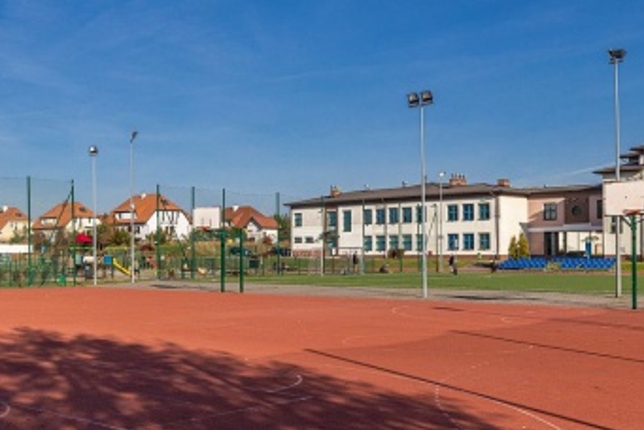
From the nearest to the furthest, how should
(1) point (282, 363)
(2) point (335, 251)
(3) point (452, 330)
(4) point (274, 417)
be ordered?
(4) point (274, 417)
(1) point (282, 363)
(3) point (452, 330)
(2) point (335, 251)

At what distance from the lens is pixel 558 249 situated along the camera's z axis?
83.4 metres

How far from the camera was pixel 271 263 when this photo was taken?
68.6 m

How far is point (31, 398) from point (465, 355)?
28.7 ft

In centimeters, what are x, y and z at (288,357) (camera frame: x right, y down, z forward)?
(-69, 278, 1503)

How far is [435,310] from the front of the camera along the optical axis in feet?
92.7

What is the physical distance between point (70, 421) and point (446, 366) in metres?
7.36

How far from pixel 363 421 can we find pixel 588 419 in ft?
8.88

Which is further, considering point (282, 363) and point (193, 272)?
point (193, 272)

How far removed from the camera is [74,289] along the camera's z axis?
43.1 m

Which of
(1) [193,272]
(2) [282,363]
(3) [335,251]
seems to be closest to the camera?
(2) [282,363]

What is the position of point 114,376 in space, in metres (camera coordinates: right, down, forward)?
(-3.45, 2.70, 12.42)

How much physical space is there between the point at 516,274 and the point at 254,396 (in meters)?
53.7

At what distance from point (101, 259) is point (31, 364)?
5229 centimetres

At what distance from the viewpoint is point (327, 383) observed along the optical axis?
39.5 feet

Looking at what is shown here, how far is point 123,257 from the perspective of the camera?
6925 centimetres

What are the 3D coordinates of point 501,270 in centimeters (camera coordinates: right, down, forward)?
(1478, 486, 6936)

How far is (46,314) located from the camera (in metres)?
25.5

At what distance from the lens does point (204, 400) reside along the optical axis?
10448 millimetres

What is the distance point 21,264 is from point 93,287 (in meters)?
6.16

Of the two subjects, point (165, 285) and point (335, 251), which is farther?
point (335, 251)

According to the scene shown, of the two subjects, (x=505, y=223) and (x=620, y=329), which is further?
(x=505, y=223)

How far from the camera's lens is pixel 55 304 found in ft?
99.7
